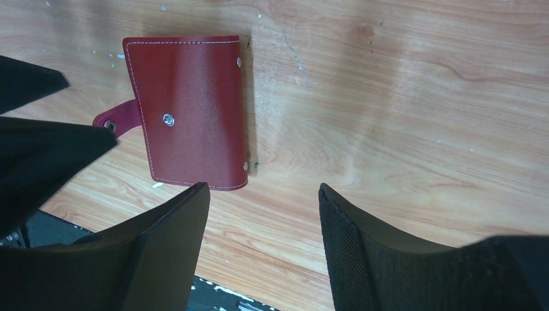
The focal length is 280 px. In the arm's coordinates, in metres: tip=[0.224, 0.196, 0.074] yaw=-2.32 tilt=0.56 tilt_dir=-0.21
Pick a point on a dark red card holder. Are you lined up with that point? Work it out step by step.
Dark red card holder: pixel (186, 107)
Going straight down, the gripper lands at: (289, 151)
Offset right in the picture ≈ -0.065 m
Offset up in the picture ≈ 0.033 m
Picture right, in the arm's axes = (cos(yaw), sin(yaw)) = (cos(-2.32), sin(-2.32)) = (-0.681, -0.732)
Picture up, in the arm's axes = (-sin(yaw), cos(yaw)) = (0.732, -0.681)
Move = offset right × picture right + offset up × picture up = -0.065 × (-0.681, -0.732) + 0.033 × (0.732, -0.681) = (0.068, 0.025) m
New position = tip + move = (0.224, 0.196) + (0.068, 0.025) = (0.292, 0.221) m
Length of the move = √(0.068² + 0.025²) = 0.072 m
Lined up (within 0.02 m)? 0.072 ≥ 0.02, so no
